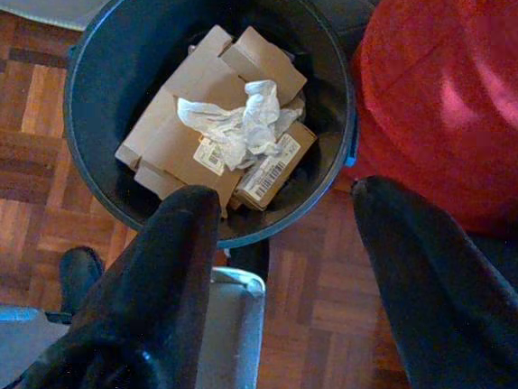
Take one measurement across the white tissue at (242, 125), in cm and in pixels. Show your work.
True size ≈ 14.1 cm
Opposite edges: (204, 135), (301, 112)
Size in the image = √((301 − 204)² + (135 − 112)²) = 100 px
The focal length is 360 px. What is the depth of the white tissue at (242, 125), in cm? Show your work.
Depth = focal length × true size / size in the image = 360 × 14.1 / 100 = 50.8 cm
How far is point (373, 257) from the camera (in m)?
0.094
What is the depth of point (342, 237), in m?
0.649
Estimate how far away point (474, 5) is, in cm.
20.2
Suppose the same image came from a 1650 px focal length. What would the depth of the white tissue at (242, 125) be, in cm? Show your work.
Depth = focal length × true size / size in the image = 1650 × 14.1 / 100 = 232.7 cm
